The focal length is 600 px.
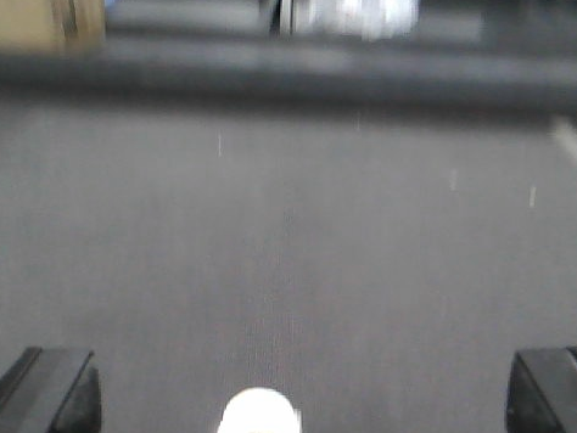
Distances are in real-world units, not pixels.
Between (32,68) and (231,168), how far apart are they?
35.9 cm

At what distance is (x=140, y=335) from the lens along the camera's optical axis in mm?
533

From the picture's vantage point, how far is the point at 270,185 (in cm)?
74.6

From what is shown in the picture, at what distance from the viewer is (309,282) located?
0.60m

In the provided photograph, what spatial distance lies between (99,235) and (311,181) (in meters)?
0.26

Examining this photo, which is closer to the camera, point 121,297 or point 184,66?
point 121,297

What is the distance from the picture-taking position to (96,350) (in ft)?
1.69

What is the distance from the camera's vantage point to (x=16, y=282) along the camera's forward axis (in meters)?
0.58

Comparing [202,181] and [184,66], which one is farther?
[184,66]

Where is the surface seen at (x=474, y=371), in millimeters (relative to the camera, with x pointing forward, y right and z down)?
(512, 159, 133)

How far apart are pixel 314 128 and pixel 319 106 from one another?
0.08 metres

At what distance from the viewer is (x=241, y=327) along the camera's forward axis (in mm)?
545

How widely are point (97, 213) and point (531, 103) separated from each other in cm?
69.1

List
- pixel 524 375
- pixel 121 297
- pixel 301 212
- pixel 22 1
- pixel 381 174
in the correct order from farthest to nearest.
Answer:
pixel 22 1 → pixel 381 174 → pixel 301 212 → pixel 121 297 → pixel 524 375

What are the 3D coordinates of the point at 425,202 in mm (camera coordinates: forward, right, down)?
(733, 168, -17)

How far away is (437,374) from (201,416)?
0.20 m

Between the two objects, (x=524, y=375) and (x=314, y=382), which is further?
(x=314, y=382)

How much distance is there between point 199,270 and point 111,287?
8.5cm

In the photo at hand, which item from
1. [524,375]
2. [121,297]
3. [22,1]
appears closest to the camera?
[524,375]

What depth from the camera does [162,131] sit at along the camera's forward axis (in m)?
0.85

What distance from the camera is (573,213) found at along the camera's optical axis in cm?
72.7

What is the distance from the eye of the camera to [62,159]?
766 millimetres

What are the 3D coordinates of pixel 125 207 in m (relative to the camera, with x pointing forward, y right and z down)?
(0.691, -0.185, -0.010)
